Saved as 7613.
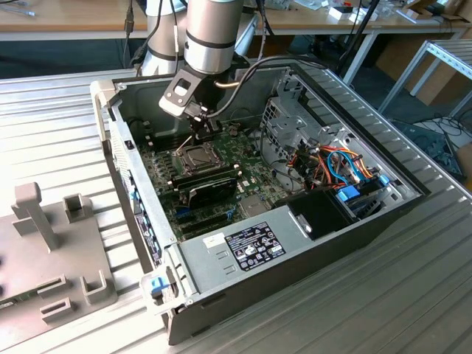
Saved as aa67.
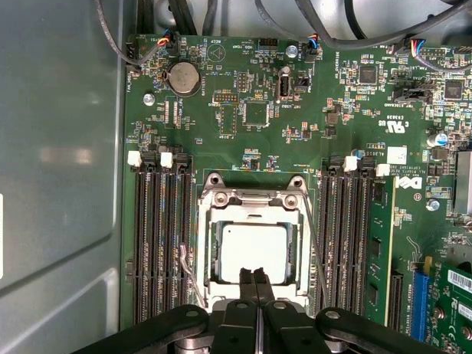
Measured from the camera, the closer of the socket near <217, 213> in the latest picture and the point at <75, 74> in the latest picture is the point at <75, 74> in the latest picture.
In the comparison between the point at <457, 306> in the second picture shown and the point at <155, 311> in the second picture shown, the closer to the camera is the point at <457, 306> in the second picture shown.
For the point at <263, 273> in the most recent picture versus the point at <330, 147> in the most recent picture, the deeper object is the point at <330, 147> in the most recent picture.
